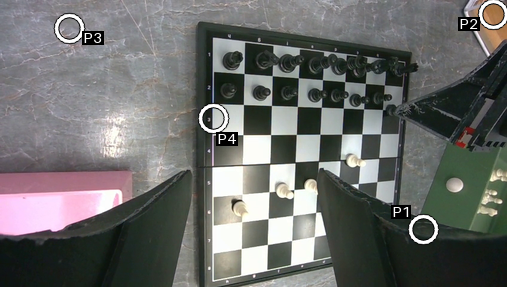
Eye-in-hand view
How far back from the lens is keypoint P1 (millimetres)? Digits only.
68
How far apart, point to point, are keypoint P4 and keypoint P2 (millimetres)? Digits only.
454
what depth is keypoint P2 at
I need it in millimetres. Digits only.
388
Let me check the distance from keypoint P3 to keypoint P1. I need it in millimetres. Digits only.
288
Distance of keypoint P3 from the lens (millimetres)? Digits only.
223
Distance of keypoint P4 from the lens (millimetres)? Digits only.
260
